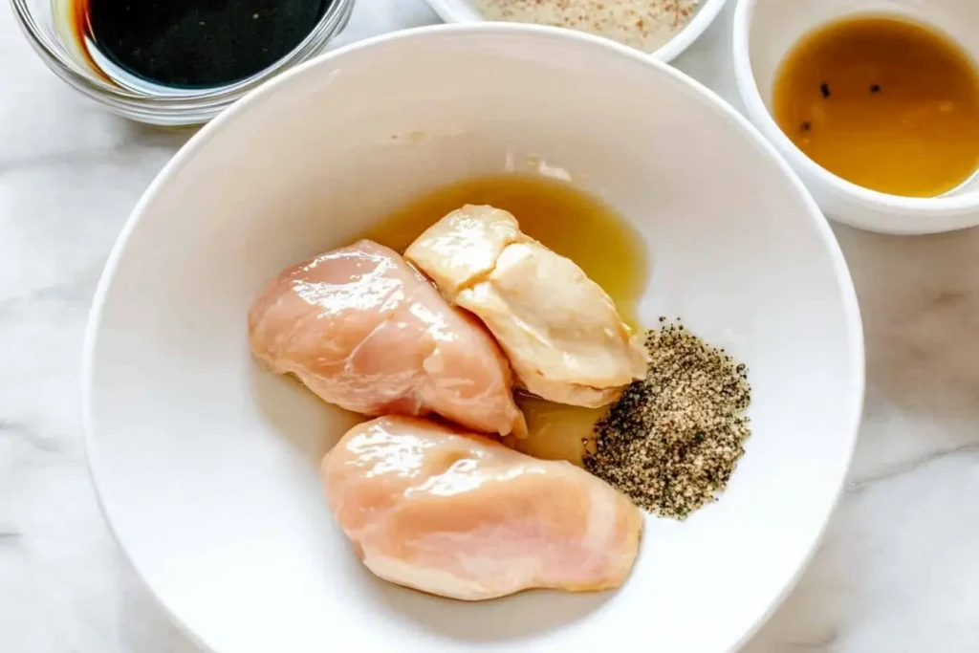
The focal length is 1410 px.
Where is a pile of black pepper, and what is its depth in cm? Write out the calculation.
Location: (676, 425)
Endpoints: (641, 506), (708, 345)
Span in the image = √((708 − 641)² + (506 − 345)²) = 174 px
Real span ≈ 6.3 cm
Distance = focal length × real span ÷ span in the image = 1410 × 6.3 ÷ 174 = 51.1 cm
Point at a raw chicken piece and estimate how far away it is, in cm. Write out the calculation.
Location: (475, 513)
Endpoints: (325, 478), (637, 552)
Span in the image = √((637 − 325)² + (552 − 478)²) = 321 px
Real span ≈ 11.0 cm
Distance = focal length × real span ÷ span in the image = 1410 × 11.0 ÷ 321 = 48.3 cm
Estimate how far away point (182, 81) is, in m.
0.541
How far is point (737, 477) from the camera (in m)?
0.498
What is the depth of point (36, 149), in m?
0.565
